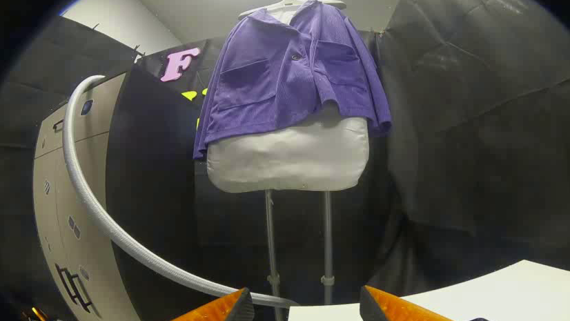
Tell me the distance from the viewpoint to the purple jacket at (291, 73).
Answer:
Around 47.6 cm
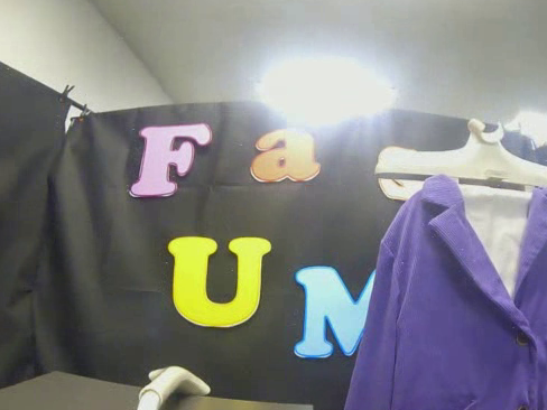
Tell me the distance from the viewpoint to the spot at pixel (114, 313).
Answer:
Around 100.4 cm
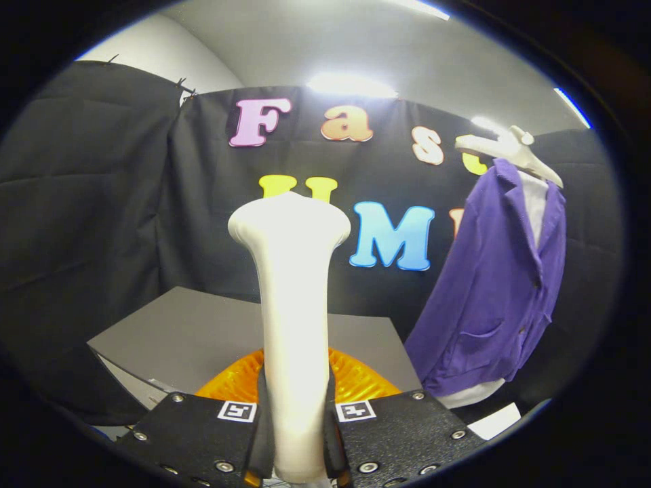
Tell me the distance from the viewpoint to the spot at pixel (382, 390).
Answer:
Around 7.9 cm
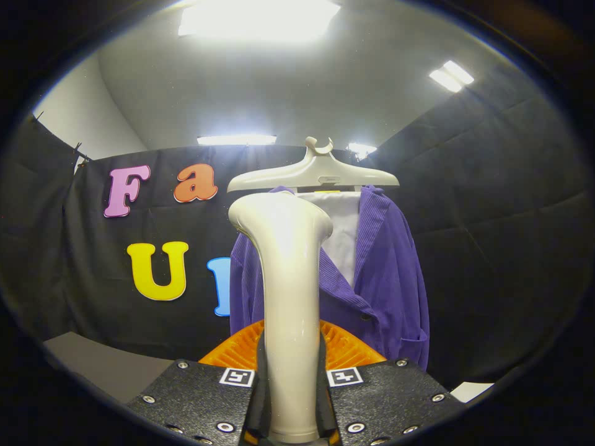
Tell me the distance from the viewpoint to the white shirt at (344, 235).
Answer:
Around 37.0 cm
